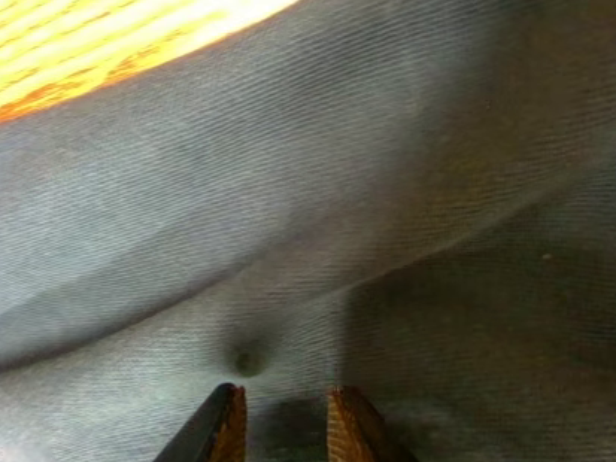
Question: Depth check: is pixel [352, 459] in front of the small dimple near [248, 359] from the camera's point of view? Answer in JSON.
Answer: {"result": true}

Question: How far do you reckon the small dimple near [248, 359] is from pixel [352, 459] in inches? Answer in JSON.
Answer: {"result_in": 1.6}

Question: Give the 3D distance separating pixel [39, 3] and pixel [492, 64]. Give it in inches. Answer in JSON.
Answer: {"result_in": 4.1}

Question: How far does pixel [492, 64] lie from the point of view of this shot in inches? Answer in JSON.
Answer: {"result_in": 3.5}

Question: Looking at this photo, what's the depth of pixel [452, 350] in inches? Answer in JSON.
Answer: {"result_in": 3.9}

